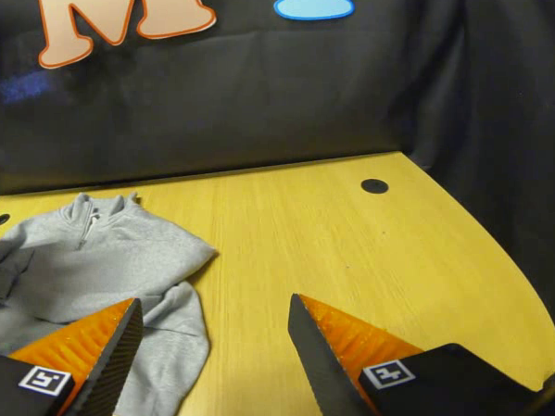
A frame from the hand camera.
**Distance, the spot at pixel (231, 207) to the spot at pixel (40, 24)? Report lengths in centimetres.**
Approximately 59.8 cm.

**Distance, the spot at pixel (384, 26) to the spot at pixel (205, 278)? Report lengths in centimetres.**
Approximately 67.8 cm.

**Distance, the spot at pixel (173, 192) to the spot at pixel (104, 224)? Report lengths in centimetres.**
Approximately 17.9 cm.

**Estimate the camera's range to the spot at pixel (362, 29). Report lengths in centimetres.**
Approximately 52.3 cm.

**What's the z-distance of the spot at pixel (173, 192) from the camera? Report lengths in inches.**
Approximately 24.2 in.

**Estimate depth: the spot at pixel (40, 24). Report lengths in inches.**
Approximately 13.5 in.

